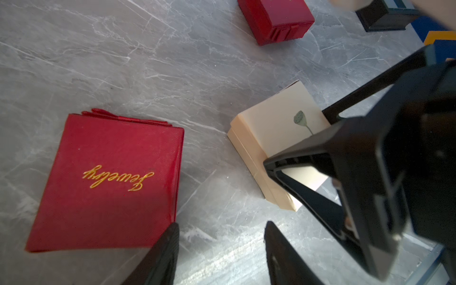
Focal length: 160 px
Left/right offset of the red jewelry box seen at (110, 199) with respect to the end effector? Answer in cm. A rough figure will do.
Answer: 8 centimeters to the left
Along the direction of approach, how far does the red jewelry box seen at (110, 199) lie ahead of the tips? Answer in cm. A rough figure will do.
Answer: 2 centimeters
